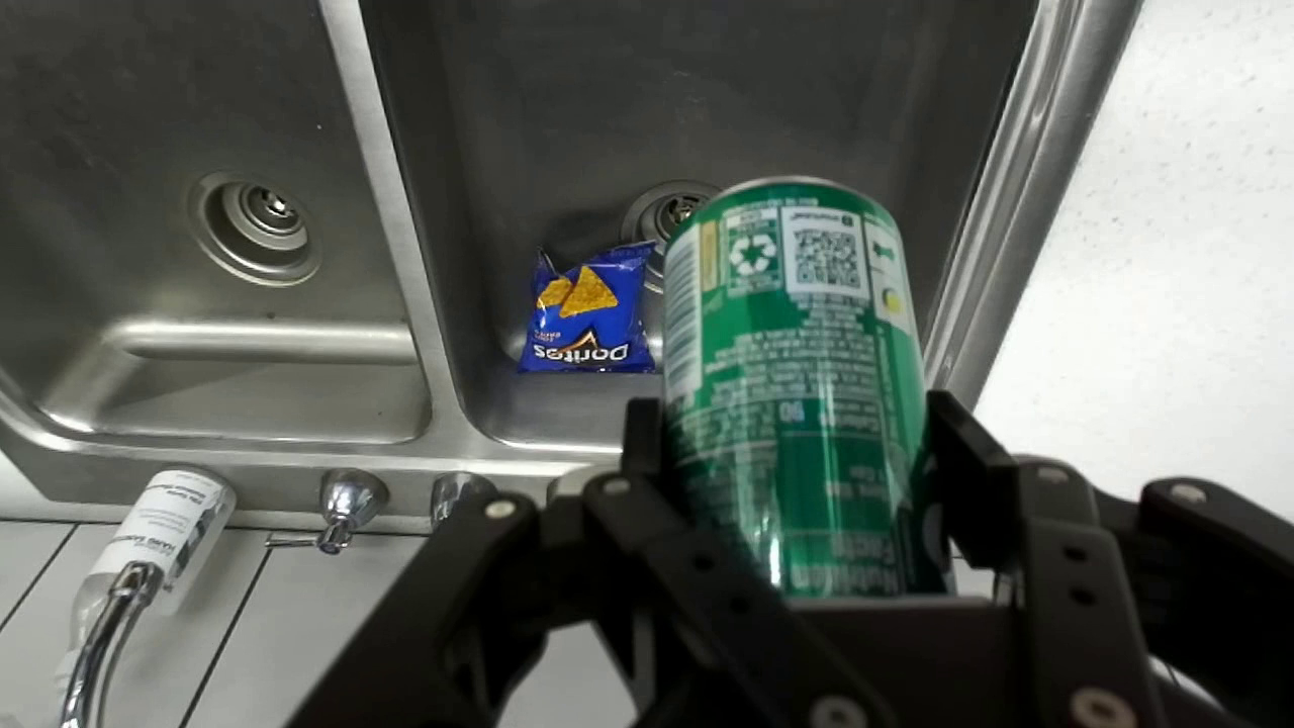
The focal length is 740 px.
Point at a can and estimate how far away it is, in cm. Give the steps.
Position in the image: (795, 384)
Edge pixels: (665, 390), (923, 385)
Span in pixels = sqrt((923 - 665)**2 + (390 - 385)**2) = 258 px
Actual span ~ 5.2 cm
Distance = focal length * actual span / span in pixels = 740 * 5.2 / 258 = 14.9 cm
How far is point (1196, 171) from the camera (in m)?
0.415
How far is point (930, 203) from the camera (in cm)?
50.4
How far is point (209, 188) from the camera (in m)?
0.597
